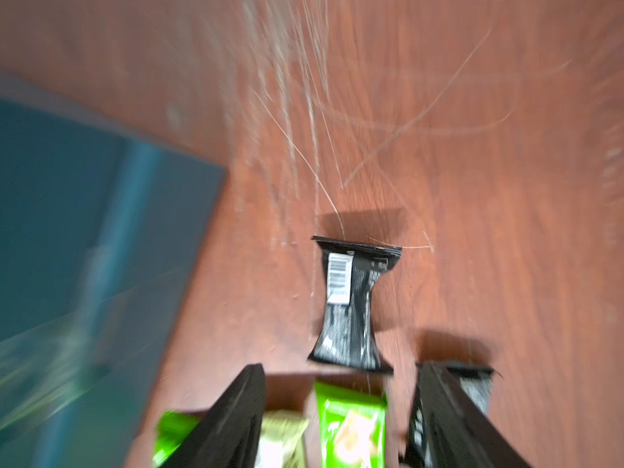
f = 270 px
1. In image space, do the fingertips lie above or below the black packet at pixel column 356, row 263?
In the image, the fingertips are below the black packet at pixel column 356, row 263.
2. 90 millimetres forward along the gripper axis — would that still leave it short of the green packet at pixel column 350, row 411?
no
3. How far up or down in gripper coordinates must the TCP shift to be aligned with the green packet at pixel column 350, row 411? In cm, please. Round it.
Move the gripper 9 centimetres down.
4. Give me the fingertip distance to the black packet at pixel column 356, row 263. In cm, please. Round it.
My estimate: 7 centimetres.
